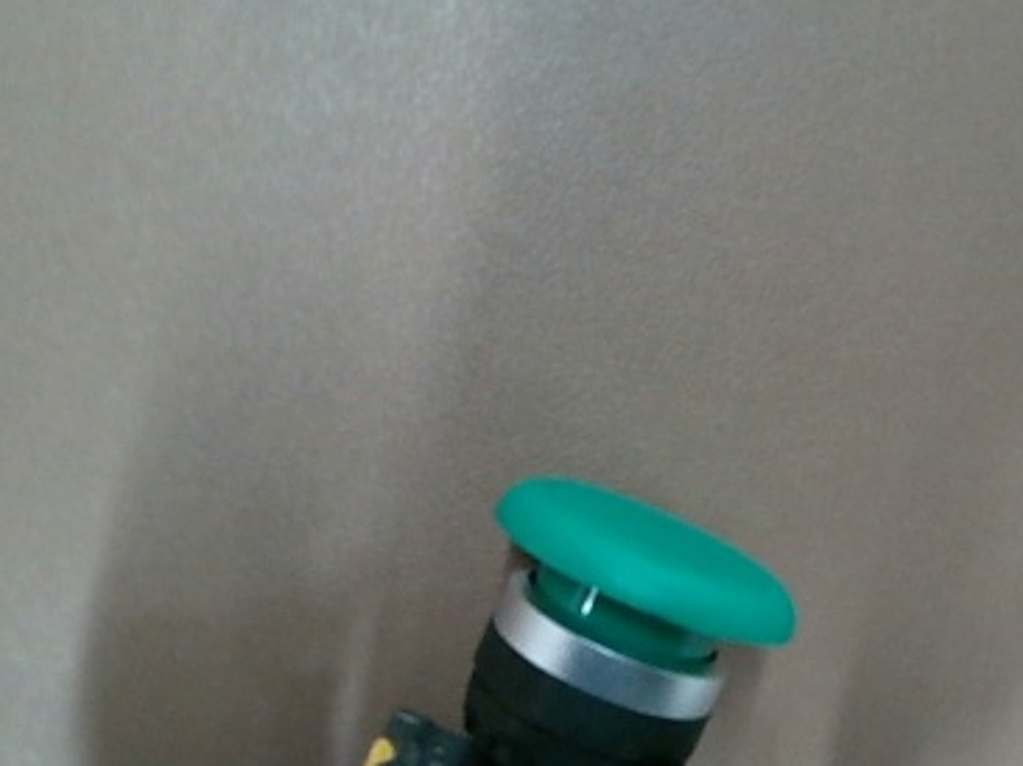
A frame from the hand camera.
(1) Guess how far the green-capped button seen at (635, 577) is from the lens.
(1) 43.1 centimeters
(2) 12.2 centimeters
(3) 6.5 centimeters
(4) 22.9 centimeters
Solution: 2
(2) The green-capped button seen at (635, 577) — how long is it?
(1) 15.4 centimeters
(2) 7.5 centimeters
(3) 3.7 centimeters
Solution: 3
